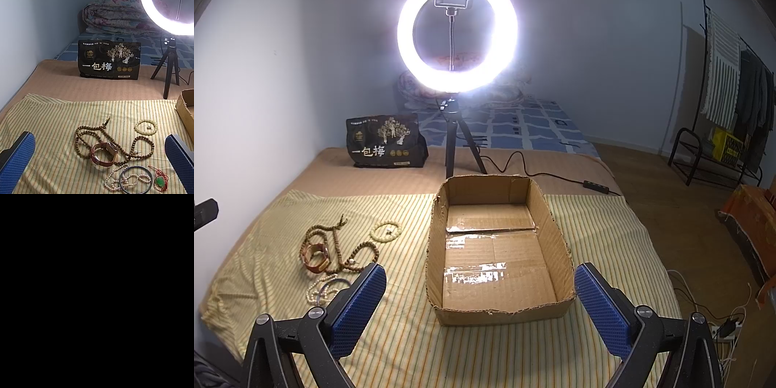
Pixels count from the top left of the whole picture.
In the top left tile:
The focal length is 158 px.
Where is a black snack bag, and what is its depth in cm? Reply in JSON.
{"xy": [109, 59], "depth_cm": 57.6}
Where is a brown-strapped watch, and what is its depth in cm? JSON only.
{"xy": [104, 154], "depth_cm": 33.7}
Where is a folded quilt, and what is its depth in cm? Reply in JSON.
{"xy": [112, 14], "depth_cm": 113.1}
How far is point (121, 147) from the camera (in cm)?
35.1
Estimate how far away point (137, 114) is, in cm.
44.0
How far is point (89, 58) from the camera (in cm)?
58.3
